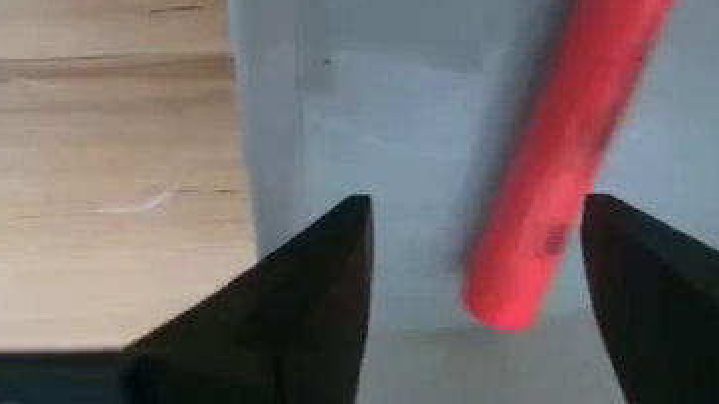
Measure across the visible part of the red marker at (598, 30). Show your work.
Actual span ≈ 1.7 cm
Edges: (567, 16), (648, 53)
Apparent span = √((648 − 567)² + (53 − 16)²) = 89 px
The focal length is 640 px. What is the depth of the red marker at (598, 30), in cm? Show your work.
Distance = focal length × actual span / apparent span = 640 × 1.7 / 89 = 12.2 cm
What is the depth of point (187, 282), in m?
0.15
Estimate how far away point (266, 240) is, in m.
0.14
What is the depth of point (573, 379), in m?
0.15
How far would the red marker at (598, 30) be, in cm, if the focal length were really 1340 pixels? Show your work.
Distance = focal length × actual span / apparent span = 1340 × 1.7 / 89 = 25.6 cm
